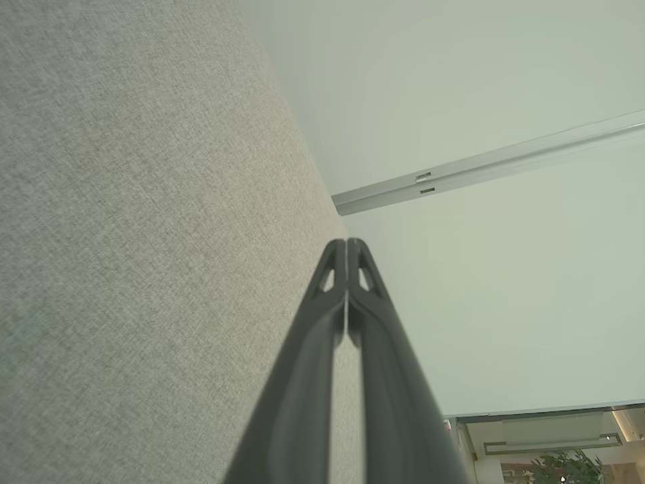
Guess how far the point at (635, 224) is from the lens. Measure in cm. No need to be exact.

70 cm.

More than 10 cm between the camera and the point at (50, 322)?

Yes.

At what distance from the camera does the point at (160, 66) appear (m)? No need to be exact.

0.19 m.

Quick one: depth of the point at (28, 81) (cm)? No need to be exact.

13 cm.

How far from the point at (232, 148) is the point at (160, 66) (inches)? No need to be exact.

3 in.

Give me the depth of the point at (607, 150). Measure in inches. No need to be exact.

25 in.

